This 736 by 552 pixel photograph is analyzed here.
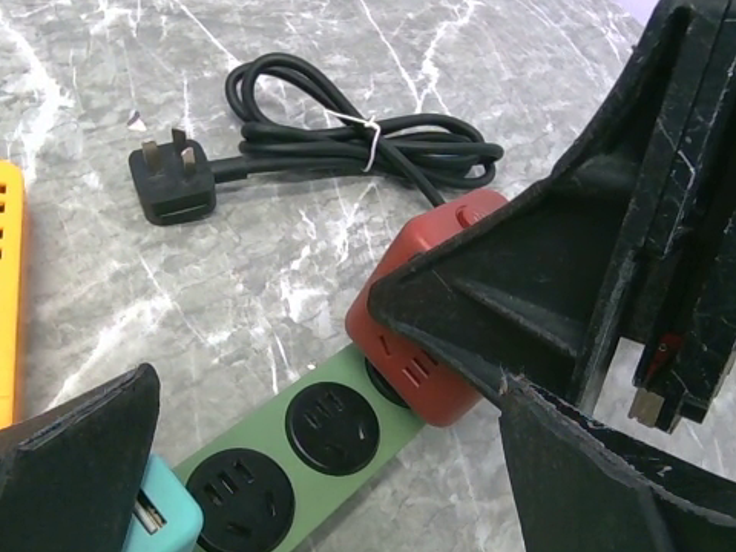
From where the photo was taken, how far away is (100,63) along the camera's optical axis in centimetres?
33.2

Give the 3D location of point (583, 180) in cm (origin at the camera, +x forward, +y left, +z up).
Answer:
(13.6, -4.8, 2.1)

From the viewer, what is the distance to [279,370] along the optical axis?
0.260 meters

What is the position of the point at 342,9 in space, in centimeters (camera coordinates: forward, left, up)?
(46.3, 1.9, 19.9)

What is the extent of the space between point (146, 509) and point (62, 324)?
0.414ft

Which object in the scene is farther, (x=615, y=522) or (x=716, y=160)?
(x=716, y=160)

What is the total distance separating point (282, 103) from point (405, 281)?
8.75 inches

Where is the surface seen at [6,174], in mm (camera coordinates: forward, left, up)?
(232, 141, 40)

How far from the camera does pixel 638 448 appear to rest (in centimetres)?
9.6

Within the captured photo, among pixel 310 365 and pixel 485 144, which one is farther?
pixel 485 144

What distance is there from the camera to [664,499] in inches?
2.91

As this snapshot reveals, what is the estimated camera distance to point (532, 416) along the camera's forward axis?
0.122 meters

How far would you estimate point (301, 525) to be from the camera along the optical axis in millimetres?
196

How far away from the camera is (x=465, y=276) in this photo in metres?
0.171

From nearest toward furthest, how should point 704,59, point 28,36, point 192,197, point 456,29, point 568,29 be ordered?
point 704,59, point 192,197, point 28,36, point 456,29, point 568,29

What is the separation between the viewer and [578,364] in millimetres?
139

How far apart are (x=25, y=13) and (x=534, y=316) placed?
13.01 inches

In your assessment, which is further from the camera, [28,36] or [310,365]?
[28,36]

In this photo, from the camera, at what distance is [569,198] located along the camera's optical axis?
0.143 metres

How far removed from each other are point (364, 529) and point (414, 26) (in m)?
0.396

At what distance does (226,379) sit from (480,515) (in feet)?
0.407

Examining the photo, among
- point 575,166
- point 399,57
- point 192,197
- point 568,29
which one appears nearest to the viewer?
point 575,166

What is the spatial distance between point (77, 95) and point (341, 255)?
16.0cm
